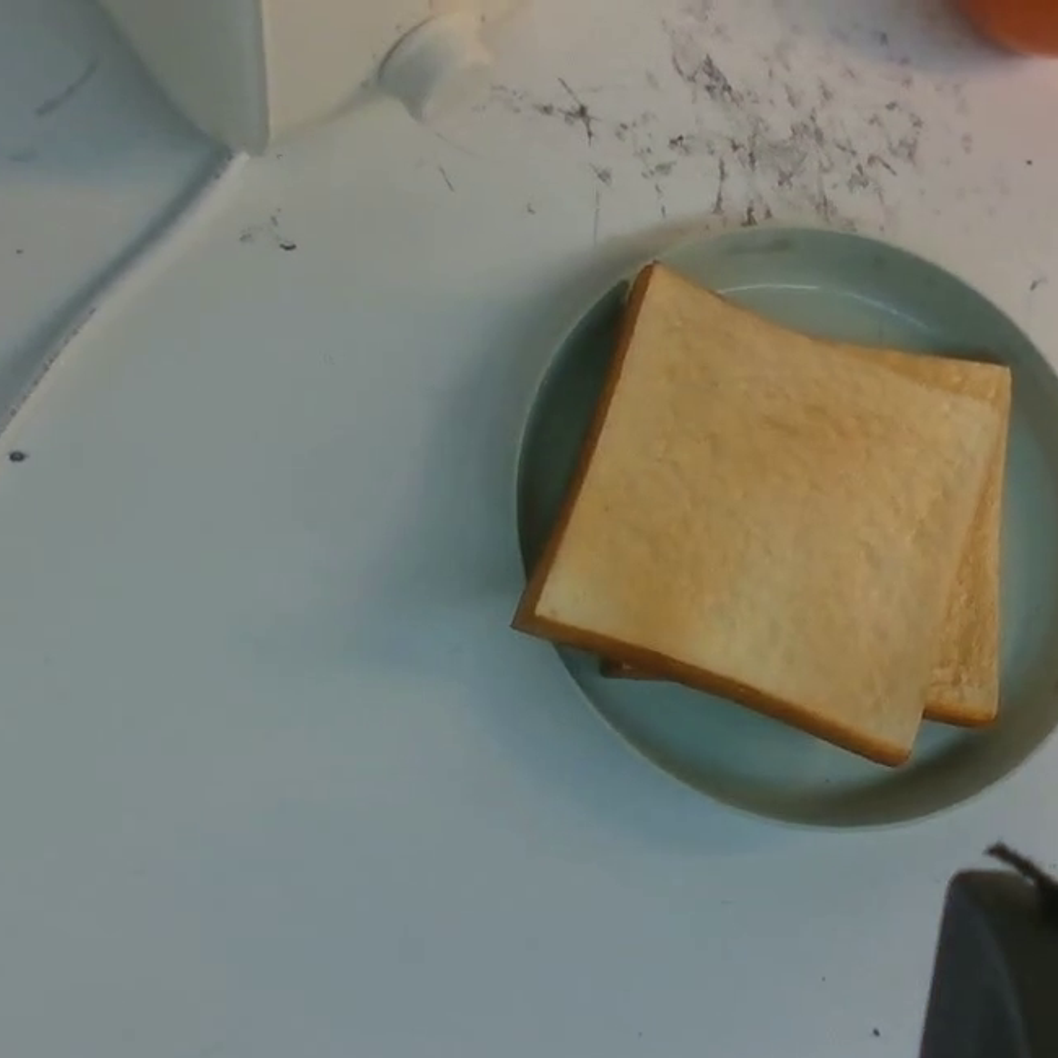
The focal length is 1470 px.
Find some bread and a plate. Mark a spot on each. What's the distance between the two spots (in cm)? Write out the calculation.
Bread: at (746, 567), depth ≈ 40.9 cm
Plate: at (840, 287), depth ≈ 46.8 cm
Offset in the image plane ≈ 9.9 cm
Depth offset = 46.8 - 40.9 = 5.9 cm
Straight-line distance = sqrt(offset in the image plane^2 + depth offset^2) = sqrt(9.9^2 + 5.9^2) = 11.5 cm
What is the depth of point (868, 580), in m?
0.412
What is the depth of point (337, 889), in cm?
40.9
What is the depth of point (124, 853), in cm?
40.0
